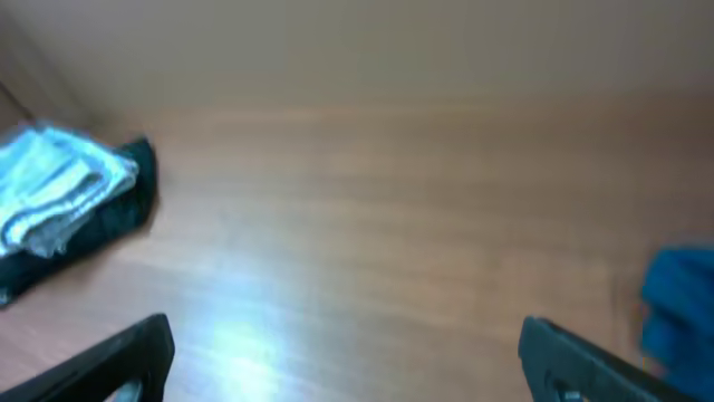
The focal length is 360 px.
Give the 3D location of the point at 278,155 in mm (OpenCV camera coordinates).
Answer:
(-123, -72, 594)

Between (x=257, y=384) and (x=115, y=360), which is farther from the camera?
(x=257, y=384)

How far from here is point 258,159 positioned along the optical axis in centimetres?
60.3

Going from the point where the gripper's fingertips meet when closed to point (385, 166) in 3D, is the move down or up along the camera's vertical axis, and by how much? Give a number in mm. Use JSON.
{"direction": "up", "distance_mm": 81}

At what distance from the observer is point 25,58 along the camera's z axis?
80.1cm

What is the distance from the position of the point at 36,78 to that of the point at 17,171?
0.350 meters

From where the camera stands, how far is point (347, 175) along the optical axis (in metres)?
0.519

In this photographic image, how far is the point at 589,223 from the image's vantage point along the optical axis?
376mm

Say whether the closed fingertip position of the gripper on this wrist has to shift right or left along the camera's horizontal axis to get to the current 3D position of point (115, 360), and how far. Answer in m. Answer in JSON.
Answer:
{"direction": "left", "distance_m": 0.047}

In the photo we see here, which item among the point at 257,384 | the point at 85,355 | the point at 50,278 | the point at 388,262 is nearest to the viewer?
the point at 85,355

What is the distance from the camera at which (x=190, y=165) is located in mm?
642

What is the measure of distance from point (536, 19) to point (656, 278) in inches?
13.41

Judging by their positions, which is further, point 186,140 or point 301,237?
point 186,140

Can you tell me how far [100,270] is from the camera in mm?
516

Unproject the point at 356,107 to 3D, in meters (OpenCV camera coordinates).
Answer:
(0.005, -0.160, 0.629)

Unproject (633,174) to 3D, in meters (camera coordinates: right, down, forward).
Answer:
(0.314, -0.028, 0.402)

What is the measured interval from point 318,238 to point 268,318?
0.370 ft

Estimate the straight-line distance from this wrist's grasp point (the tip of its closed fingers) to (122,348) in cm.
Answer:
5.2

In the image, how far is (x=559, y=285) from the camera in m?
0.342

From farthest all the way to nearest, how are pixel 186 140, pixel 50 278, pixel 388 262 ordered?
pixel 186 140, pixel 50 278, pixel 388 262

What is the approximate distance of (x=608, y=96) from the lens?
0.494 meters

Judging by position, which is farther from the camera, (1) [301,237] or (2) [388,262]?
(1) [301,237]

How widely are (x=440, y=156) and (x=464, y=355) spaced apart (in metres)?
0.266

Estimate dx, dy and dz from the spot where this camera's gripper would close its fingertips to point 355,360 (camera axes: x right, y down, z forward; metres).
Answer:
(0.002, 0.117, 0.248)

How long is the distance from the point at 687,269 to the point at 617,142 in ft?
0.607

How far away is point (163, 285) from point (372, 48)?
1.501 feet

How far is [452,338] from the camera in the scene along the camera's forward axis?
1.096 feet
